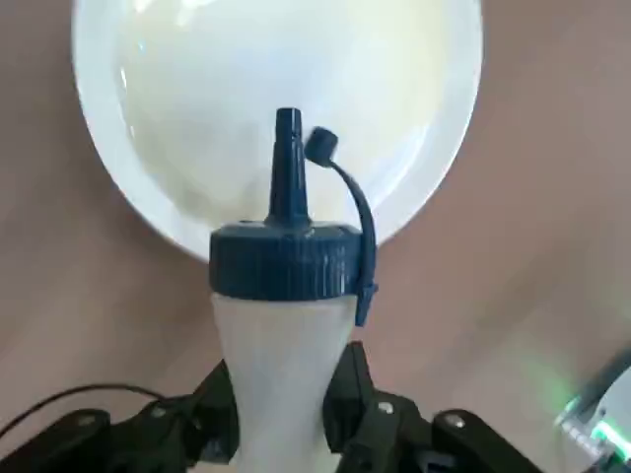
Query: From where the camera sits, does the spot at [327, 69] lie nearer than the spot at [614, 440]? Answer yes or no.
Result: Yes
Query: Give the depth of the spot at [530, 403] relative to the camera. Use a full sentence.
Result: The estimated depth of the spot at [530, 403] from the camera is 44.5 centimetres.
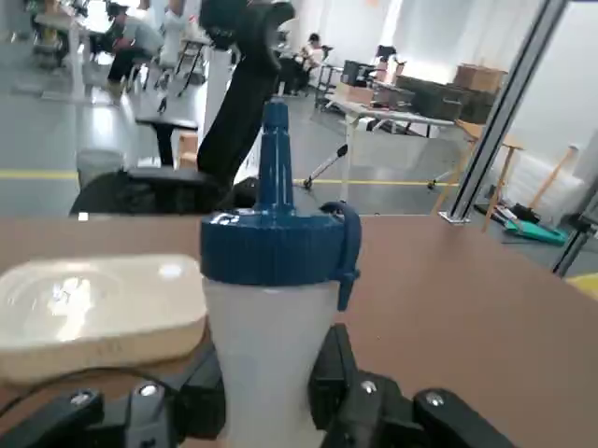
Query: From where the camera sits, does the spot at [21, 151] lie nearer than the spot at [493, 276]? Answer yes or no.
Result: No
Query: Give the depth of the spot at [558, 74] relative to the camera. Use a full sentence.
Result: The estimated depth of the spot at [558, 74] from the camera is 319.4 centimetres.
